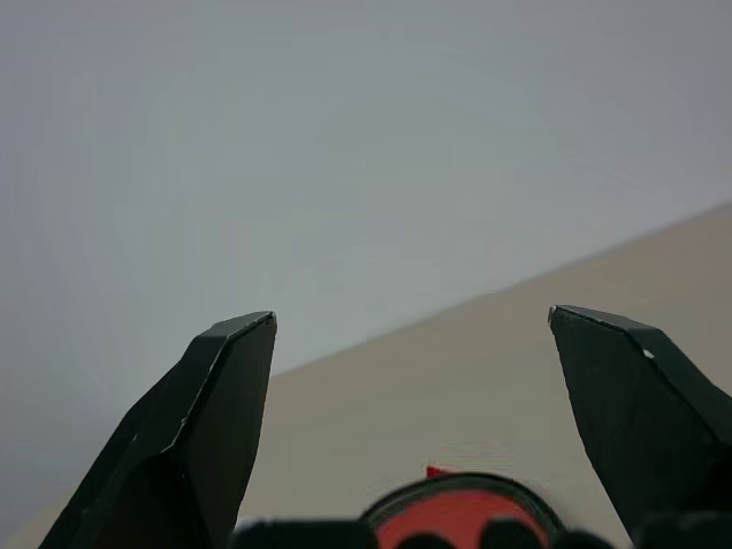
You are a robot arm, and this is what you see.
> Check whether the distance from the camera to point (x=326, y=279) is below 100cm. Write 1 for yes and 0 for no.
1
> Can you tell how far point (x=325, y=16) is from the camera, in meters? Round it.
roughly 0.58m
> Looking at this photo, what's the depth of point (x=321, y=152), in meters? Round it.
roughly 0.64m
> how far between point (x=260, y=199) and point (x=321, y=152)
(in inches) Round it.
roughly 5in
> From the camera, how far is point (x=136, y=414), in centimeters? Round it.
roughly 6cm
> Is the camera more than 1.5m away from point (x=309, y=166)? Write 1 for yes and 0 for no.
0
